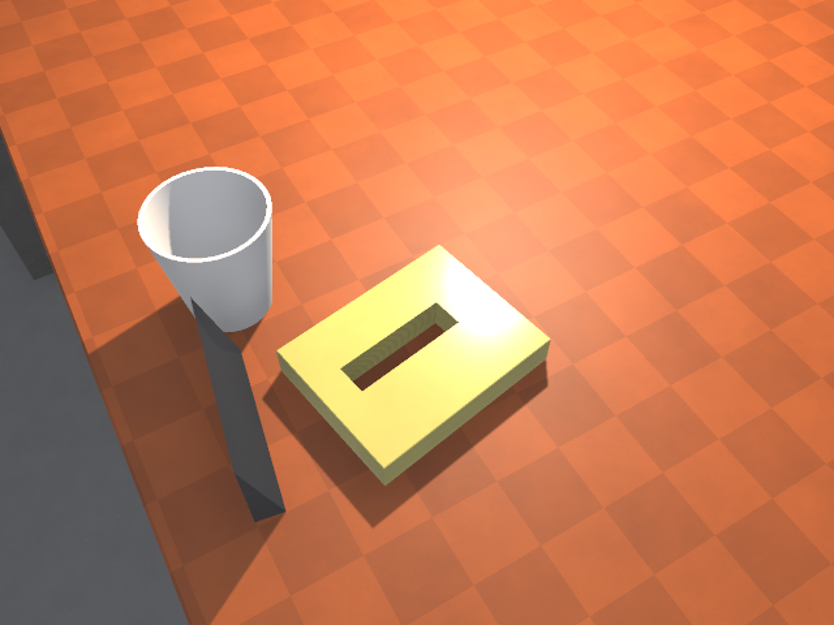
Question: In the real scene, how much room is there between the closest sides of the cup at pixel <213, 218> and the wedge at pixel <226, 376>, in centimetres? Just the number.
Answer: 1.2

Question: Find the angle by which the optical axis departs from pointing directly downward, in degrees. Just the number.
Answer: 37

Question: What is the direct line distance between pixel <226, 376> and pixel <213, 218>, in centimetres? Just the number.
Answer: 12.3

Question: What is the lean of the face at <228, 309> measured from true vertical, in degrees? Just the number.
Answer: 8

